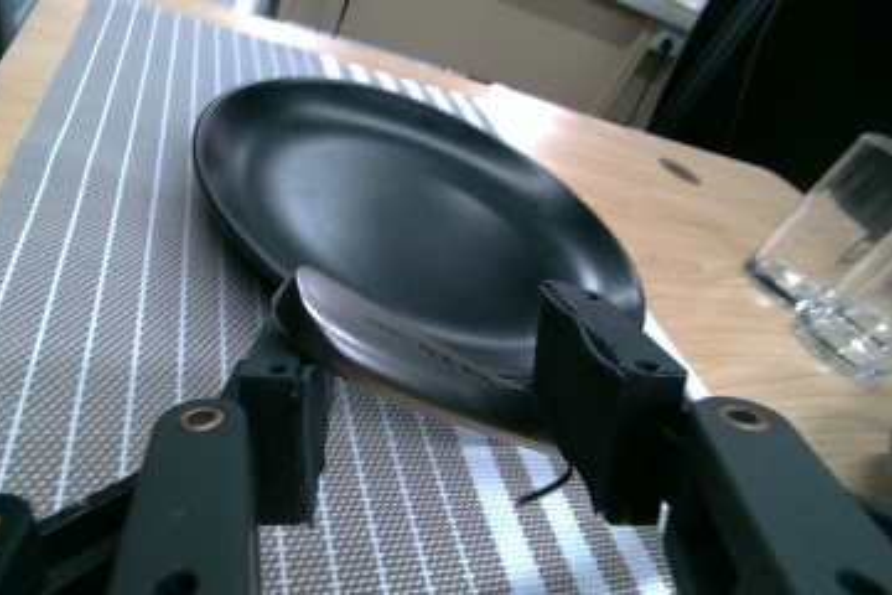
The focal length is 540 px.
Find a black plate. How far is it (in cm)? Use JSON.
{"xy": [360, 187], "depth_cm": 26.8}
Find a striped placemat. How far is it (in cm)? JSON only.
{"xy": [105, 306], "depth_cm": 17.0}
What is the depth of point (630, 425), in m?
0.076
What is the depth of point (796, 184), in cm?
132.2
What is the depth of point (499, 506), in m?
0.168
